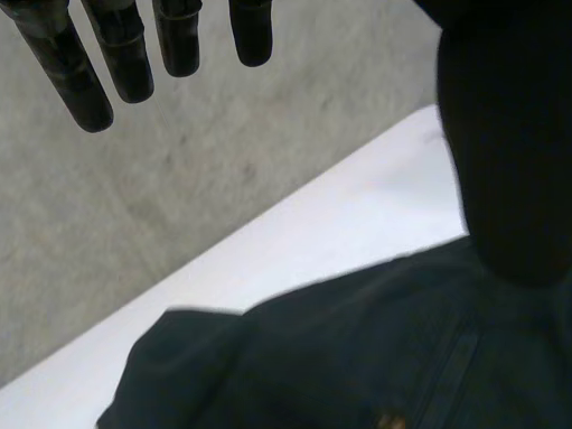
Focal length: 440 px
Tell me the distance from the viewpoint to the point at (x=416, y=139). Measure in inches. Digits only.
29.4

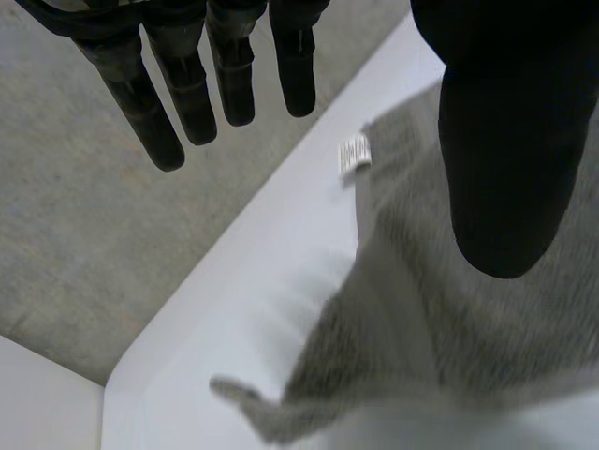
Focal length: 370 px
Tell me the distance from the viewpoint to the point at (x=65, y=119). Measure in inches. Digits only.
18.7

